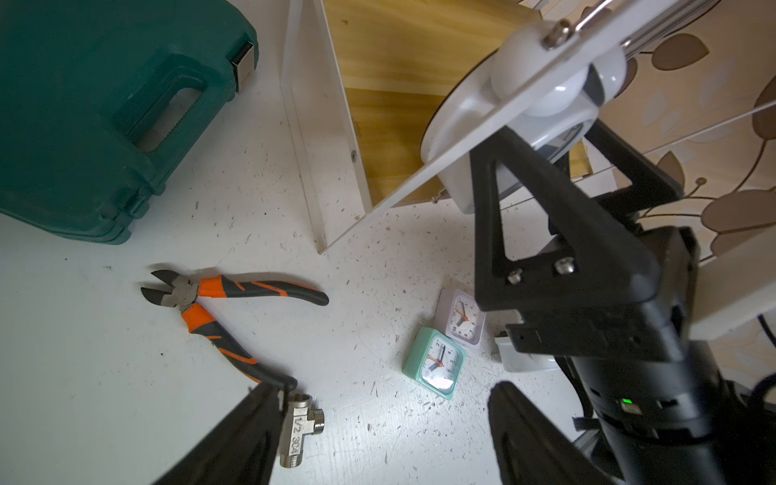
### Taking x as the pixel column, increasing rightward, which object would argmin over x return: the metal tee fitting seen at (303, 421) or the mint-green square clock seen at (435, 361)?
The metal tee fitting.

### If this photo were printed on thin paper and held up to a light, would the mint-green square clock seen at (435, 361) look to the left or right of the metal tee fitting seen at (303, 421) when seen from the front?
Right.

